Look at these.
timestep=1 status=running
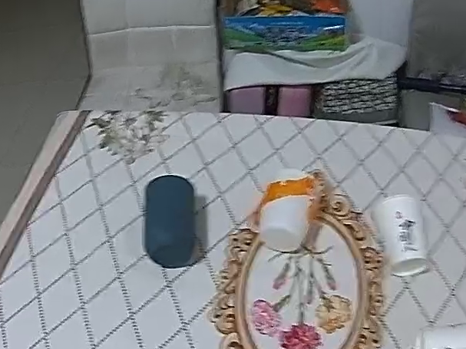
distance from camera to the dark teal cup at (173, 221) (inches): 23.8
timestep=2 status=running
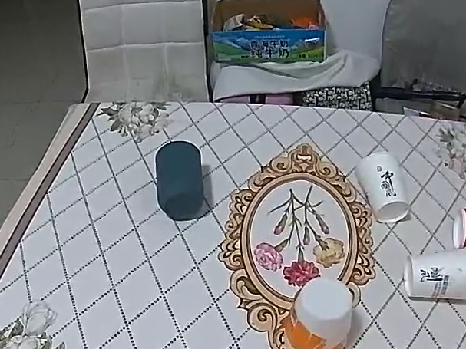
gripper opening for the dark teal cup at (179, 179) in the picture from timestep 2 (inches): 2.7
